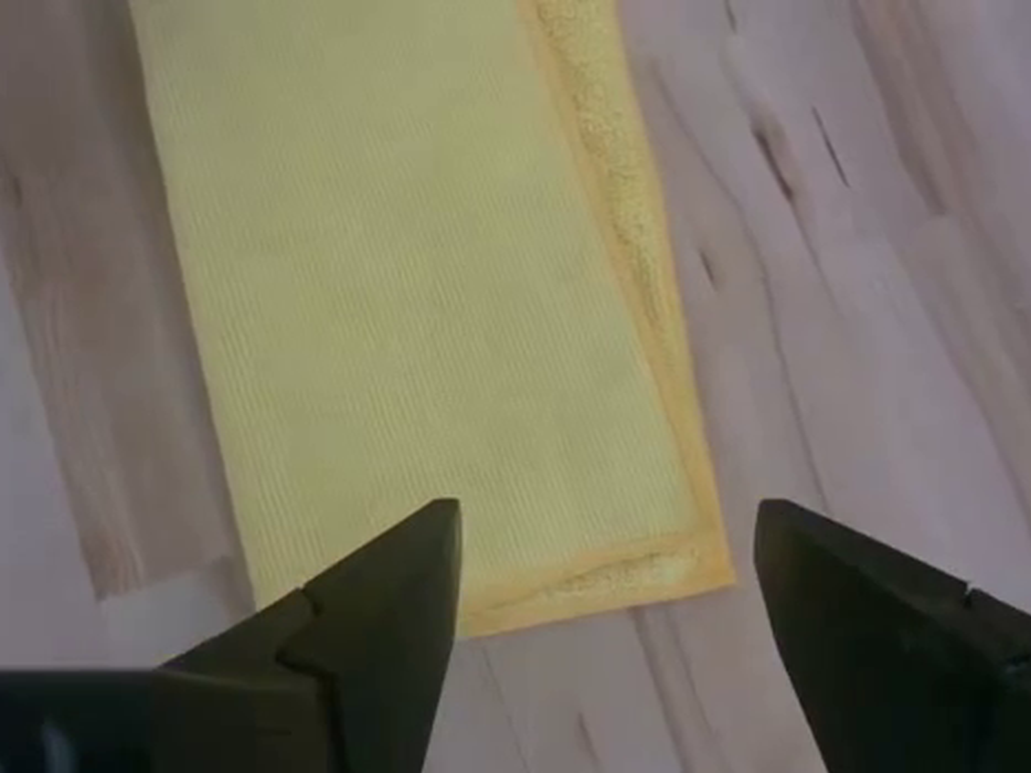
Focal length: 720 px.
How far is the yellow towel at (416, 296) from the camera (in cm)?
23.7
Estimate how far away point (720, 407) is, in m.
0.234
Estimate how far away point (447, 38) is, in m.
0.248
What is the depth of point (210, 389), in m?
0.230
